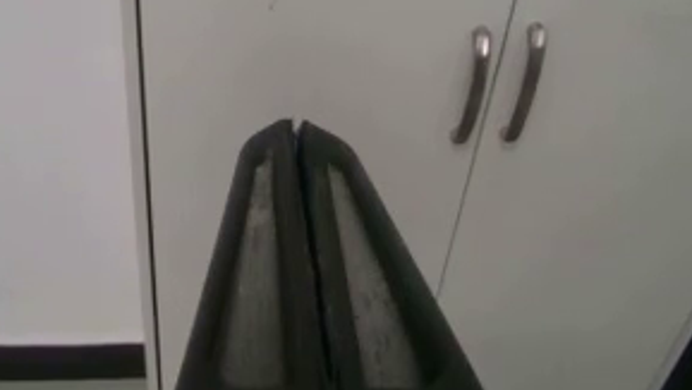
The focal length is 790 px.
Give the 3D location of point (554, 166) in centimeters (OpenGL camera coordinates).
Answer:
(15.0, 2.2, -60.1)

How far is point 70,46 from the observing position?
74.5cm

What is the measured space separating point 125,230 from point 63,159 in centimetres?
12.4

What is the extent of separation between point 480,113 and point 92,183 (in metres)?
0.49

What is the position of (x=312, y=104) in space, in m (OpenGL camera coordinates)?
(-0.023, 0.060, -0.516)

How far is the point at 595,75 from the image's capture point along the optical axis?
0.55 metres

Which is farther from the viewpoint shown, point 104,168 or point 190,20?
point 104,168

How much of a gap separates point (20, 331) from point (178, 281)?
20.13 inches

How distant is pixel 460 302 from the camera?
0.68 meters

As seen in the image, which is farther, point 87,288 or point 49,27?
point 87,288

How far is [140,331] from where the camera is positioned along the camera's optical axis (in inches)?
40.68

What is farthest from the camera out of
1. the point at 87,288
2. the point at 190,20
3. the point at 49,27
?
the point at 87,288

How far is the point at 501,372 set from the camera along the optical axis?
759 mm

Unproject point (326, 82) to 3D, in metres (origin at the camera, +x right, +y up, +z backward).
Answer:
(-0.014, 0.073, -0.507)

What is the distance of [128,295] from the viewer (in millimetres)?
984

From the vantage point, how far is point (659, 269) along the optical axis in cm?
69.8

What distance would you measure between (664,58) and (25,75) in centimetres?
57.0

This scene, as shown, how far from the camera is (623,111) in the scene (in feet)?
1.90

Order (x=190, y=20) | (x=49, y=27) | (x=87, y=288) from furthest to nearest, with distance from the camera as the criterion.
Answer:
1. (x=87, y=288)
2. (x=49, y=27)
3. (x=190, y=20)

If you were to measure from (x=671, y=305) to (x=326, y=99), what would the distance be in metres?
0.40

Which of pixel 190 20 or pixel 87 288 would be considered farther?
pixel 87 288

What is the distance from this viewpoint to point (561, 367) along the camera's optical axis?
76.9 centimetres

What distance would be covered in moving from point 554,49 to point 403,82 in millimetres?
101
